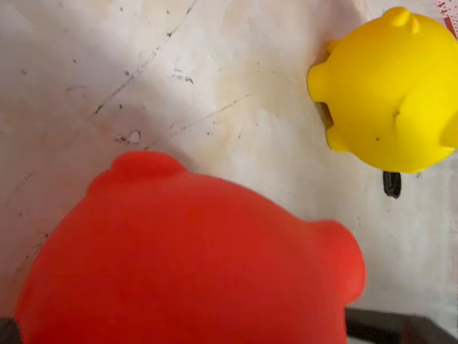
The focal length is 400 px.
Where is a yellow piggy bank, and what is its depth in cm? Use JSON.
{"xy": [405, 101], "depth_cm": 27.1}
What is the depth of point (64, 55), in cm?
16.7
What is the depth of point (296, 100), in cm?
30.4
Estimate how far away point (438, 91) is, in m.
0.271
